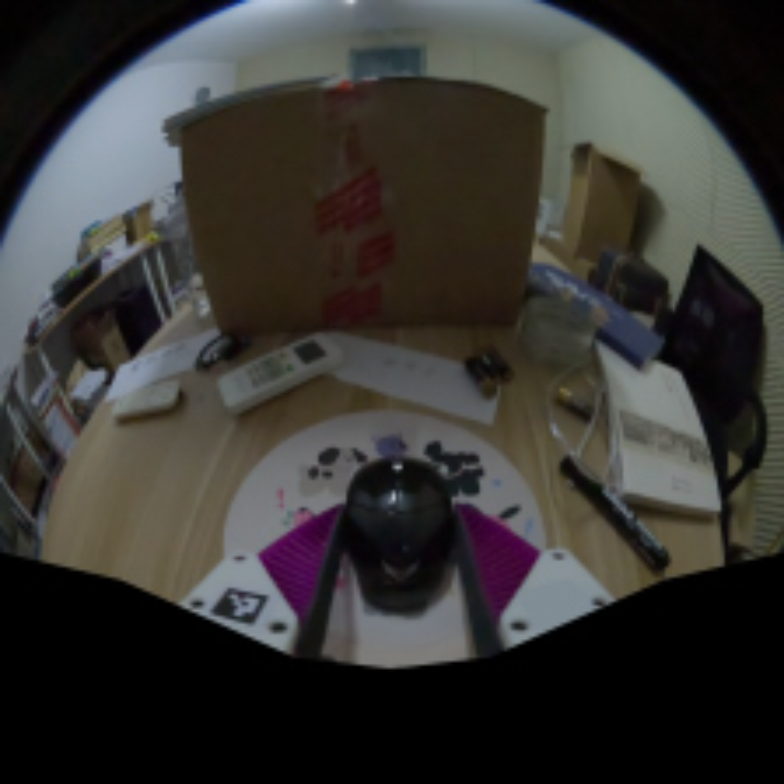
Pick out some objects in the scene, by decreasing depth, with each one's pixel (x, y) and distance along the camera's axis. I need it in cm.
- cardboard box: [603, 204], 134.3 cm
- white paper sheet: [180, 358], 35.9 cm
- white paper sheet: [400, 372], 32.8 cm
- clear plastic container: [558, 330], 31.4 cm
- white remote control: [278, 372], 30.1 cm
- white remote control: [159, 397], 28.2 cm
- cardboard box: [414, 201], 27.7 cm
- round white mouse pad: [309, 474], 23.1 cm

